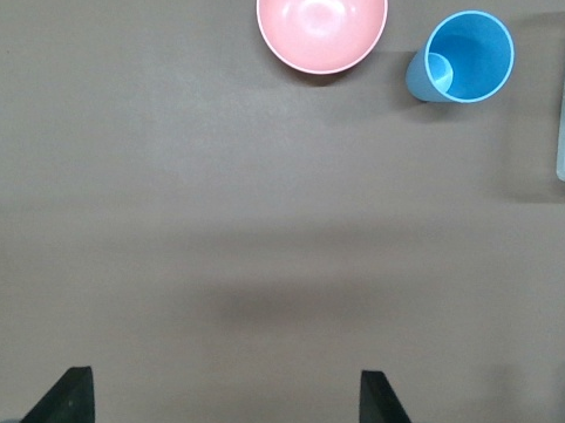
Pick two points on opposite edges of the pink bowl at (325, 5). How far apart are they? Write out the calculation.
True span ≈ 13.5 cm
Edges: (257, 5), (387, 5)
Apparent span = 387 − 257 = 130 px
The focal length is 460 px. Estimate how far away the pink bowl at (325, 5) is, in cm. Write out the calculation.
Depth = focal length × true span ÷ apparent span = 460 × 13.5 ÷ 130 = 47.8 cm
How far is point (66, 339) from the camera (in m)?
0.568
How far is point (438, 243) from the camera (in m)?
0.547
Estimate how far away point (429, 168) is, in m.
0.537
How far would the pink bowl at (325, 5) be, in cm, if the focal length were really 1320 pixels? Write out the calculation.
Depth = focal length × true span ÷ apparent span = 1320 × 13.5 ÷ 130 = 137.1 cm
